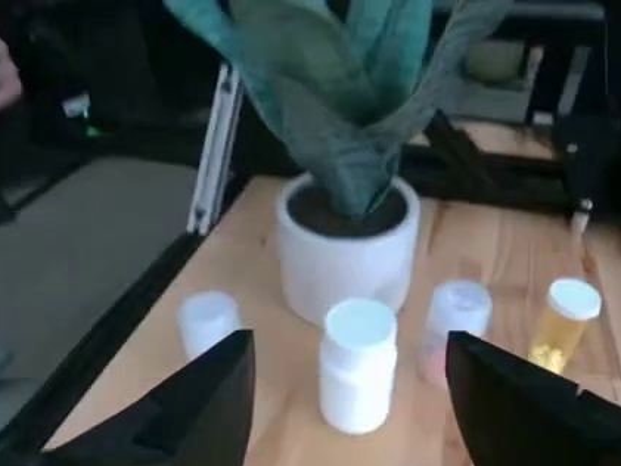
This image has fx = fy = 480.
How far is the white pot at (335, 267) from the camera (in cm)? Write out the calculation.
Real size ~ 8.7 cm
Opposite edges: (278, 248), (413, 254)
Size in the image = sqrt((413 - 278)**2 + (254 - 248)**2) = 135 px
Depth = focal length * real size / size in the image = 480 * 8.7 / 135 = 30.9 cm
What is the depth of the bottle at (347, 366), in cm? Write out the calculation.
Real size ~ 3.7 cm
Opposite edges: (320, 366), (394, 366)
Size in the image = 394 - 320 = 74 px
Depth = focal length * real size / size in the image = 480 * 3.7 / 74 = 24.0 cm
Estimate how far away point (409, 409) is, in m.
0.277
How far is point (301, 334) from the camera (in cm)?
32.3
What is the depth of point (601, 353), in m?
0.304
